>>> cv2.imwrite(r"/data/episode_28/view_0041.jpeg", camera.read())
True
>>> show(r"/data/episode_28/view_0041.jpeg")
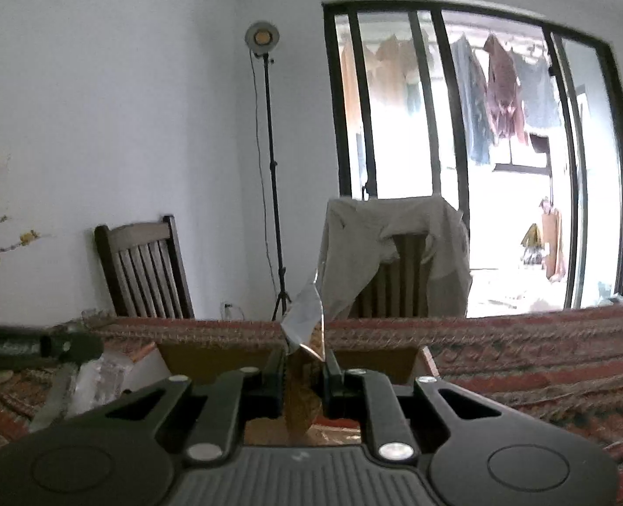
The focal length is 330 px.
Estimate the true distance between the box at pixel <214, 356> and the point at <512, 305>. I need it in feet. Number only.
9.3
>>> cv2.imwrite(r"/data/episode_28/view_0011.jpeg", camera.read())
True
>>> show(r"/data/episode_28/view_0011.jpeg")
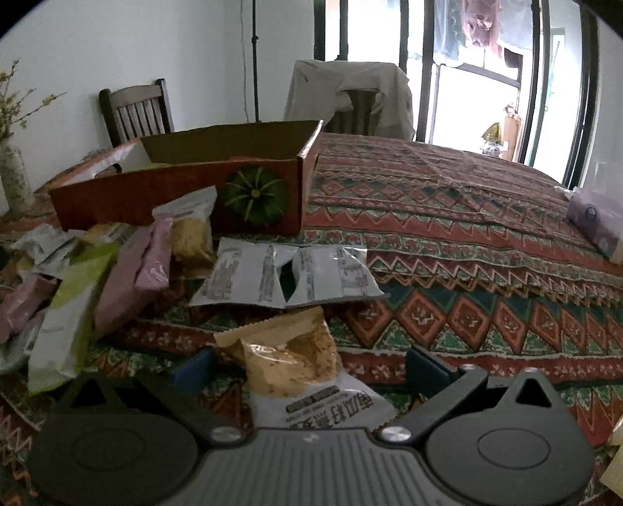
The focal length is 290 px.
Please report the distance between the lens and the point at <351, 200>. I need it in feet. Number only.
1.0
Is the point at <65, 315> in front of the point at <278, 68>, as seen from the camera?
yes
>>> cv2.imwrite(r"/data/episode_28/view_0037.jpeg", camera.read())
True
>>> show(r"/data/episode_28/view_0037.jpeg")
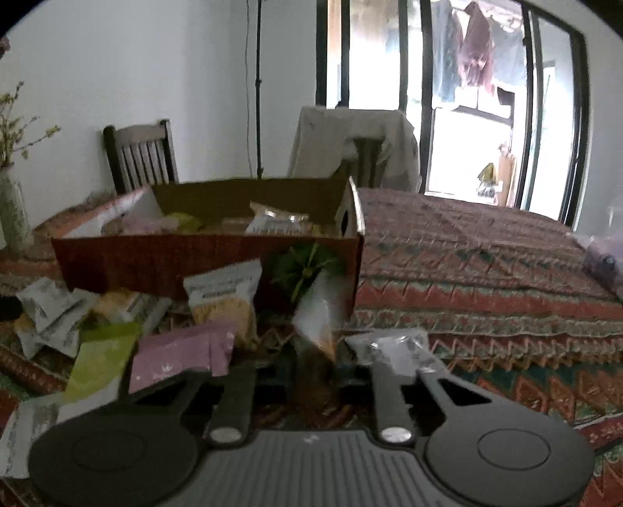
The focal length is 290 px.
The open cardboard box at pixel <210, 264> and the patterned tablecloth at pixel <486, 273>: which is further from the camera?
patterned tablecloth
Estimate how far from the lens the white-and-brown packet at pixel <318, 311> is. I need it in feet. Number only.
0.4
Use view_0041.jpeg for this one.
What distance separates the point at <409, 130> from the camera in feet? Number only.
6.3
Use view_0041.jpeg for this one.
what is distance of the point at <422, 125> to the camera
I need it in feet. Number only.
6.2
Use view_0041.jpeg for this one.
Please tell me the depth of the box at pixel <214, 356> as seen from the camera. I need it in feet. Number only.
1.2
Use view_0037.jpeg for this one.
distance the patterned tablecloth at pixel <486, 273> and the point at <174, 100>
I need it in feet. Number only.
4.7
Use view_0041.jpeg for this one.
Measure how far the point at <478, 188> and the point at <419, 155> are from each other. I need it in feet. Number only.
5.5
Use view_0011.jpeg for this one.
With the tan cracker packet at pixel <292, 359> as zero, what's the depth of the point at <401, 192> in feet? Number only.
0.7
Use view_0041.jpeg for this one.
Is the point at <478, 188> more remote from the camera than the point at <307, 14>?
yes
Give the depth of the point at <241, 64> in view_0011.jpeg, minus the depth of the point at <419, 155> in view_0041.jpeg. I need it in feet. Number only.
-1.6
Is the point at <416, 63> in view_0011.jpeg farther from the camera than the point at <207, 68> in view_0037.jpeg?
yes
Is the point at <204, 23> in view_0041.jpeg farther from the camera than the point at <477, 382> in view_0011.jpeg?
yes
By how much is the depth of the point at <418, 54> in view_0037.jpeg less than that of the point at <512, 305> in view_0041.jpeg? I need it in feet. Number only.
3.2
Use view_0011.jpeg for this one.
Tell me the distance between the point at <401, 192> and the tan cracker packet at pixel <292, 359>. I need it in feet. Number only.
0.9
